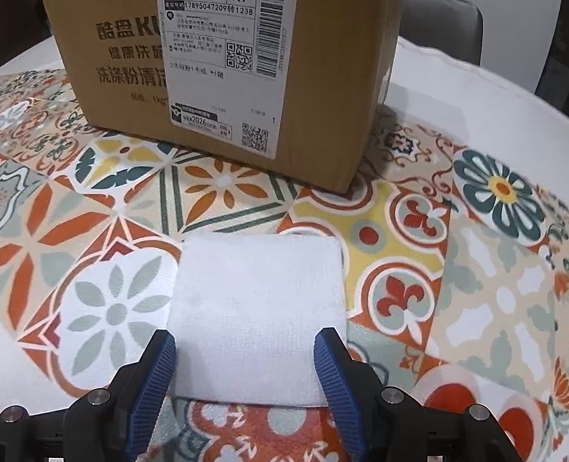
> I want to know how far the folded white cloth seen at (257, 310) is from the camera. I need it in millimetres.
132mm
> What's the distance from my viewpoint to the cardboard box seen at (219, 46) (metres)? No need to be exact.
0.13m
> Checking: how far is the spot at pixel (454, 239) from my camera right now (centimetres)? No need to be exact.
17cm
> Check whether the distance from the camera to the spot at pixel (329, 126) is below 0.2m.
yes
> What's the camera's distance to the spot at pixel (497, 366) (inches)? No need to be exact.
5in
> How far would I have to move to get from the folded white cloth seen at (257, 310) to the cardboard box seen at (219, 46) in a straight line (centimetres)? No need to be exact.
13cm
